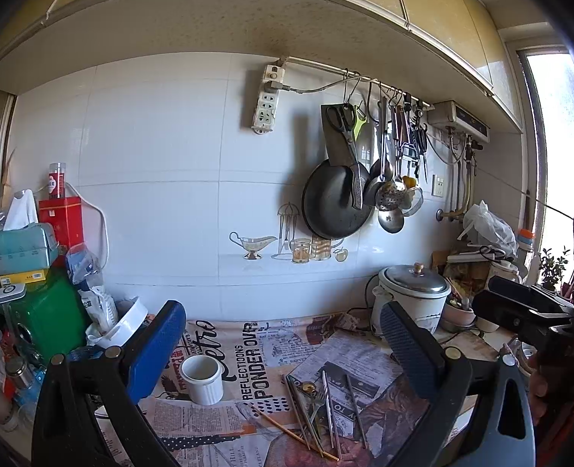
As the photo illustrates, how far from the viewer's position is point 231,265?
0.639 metres

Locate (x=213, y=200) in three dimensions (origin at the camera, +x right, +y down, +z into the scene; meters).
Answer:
(-0.193, -0.087, 0.589)

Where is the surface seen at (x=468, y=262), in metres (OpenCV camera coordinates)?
(0.786, 0.120, 0.777)

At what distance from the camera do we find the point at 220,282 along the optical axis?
640 millimetres

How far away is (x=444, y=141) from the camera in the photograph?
0.769 metres

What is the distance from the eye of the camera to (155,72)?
1.501 ft

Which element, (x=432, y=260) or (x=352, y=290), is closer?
(x=352, y=290)

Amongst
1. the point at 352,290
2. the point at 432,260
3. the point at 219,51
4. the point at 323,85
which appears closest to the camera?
the point at 219,51

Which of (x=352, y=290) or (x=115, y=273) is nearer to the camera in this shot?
(x=115, y=273)

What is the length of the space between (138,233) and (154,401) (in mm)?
437

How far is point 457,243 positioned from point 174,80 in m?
1.237

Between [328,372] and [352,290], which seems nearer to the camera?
[328,372]

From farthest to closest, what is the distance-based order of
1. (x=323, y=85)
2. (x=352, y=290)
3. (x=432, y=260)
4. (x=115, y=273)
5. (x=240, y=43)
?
1. (x=432, y=260)
2. (x=352, y=290)
3. (x=323, y=85)
4. (x=115, y=273)
5. (x=240, y=43)

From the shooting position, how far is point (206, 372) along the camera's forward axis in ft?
1.399

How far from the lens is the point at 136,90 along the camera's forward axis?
1.493 feet

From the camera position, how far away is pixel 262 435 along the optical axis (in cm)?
33.1

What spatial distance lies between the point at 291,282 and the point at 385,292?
0.294 m

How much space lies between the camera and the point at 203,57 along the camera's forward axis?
48.7cm

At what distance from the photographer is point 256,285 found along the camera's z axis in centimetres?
67.3

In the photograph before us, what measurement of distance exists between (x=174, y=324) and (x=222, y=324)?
0.596 meters

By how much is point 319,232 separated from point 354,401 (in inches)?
18.14

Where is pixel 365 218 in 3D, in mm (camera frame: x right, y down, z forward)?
(235, -46, 669)

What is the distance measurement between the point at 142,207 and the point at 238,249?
297 millimetres
